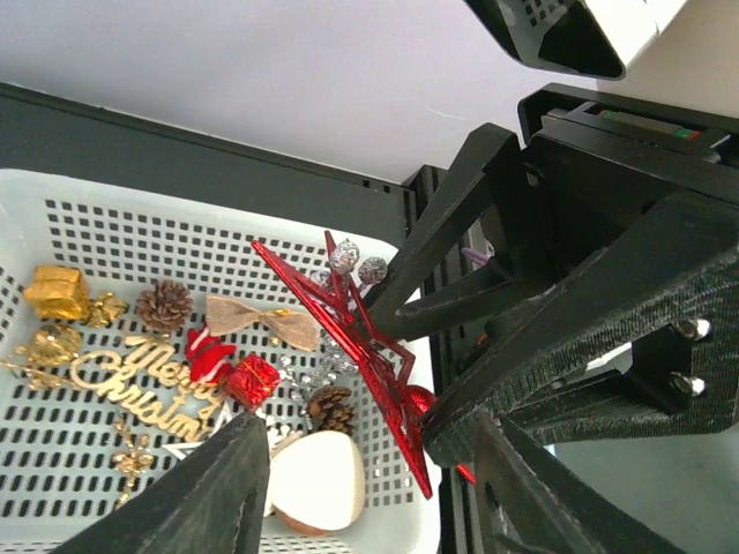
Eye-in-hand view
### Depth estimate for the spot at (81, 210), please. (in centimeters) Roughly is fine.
34 centimeters

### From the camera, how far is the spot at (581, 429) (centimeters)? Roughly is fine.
11 centimeters

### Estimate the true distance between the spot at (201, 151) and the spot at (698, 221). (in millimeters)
534 millimeters

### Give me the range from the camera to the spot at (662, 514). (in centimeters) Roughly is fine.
50 centimeters

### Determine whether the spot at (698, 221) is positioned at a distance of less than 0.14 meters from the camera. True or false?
true

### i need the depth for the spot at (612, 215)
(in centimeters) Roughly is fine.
12 centimeters

